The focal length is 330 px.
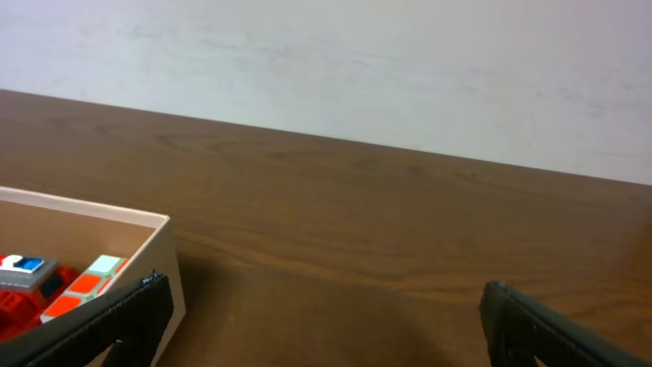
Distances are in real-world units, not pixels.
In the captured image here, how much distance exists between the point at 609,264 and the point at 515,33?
33.7 cm

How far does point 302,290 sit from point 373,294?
6.8 cm

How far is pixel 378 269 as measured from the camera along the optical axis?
0.341 meters

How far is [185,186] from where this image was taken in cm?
43.2

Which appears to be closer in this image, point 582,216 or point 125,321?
point 125,321

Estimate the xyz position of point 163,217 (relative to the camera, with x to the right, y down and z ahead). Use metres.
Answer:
(-0.106, 0.024, 0.219)

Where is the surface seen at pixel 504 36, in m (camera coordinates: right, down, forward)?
(0.272, -0.218, 0.489)

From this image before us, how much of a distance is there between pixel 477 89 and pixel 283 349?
0.482 metres

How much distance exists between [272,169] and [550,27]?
1.498 ft

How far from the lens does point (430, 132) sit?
578 mm

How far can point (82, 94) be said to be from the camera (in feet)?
2.095

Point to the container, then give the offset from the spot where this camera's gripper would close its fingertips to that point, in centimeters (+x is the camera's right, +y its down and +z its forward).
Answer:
(166, 255), offset (-10.7, 1.5, 13.1)

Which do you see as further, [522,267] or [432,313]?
[522,267]

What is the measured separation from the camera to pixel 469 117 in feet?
1.826

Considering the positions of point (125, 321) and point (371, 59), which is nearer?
point (125, 321)

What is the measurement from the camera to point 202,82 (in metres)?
0.591

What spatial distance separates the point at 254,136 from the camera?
583 mm

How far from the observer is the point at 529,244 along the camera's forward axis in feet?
1.320
